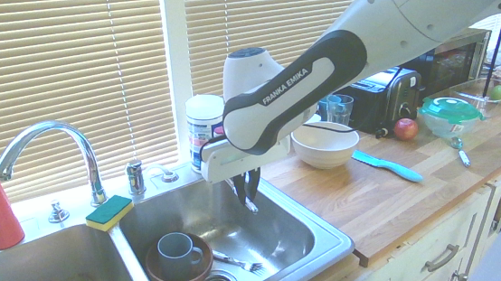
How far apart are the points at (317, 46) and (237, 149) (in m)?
0.317
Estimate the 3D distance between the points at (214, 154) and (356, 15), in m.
0.366
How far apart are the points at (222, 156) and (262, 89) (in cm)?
23.0
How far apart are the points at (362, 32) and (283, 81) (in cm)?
11.2
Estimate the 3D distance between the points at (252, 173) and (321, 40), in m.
0.389
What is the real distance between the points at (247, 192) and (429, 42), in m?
0.481
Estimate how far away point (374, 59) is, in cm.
42.1
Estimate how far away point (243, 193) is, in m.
0.786
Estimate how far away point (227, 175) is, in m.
0.725
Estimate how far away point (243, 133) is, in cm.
53.8
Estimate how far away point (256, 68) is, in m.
0.616
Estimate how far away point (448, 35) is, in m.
0.402
